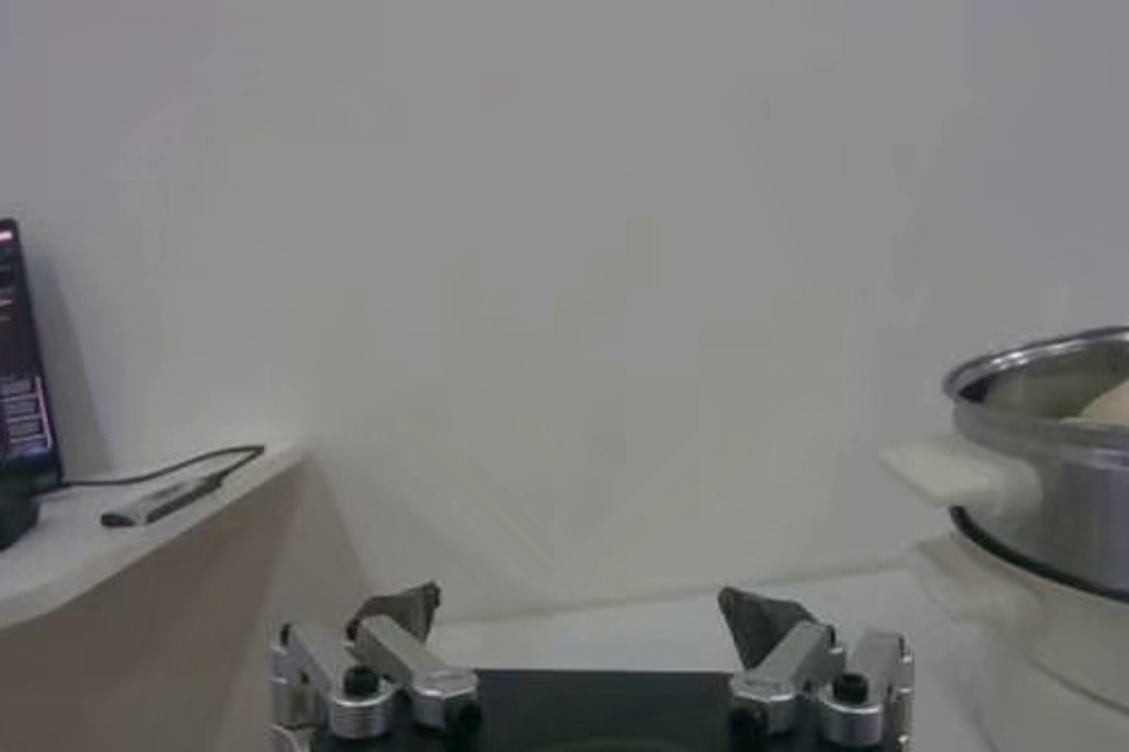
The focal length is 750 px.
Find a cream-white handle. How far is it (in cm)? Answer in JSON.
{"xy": [956, 475], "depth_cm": 35.7}
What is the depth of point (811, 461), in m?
0.670
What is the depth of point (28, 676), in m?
0.809
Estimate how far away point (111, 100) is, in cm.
68.1
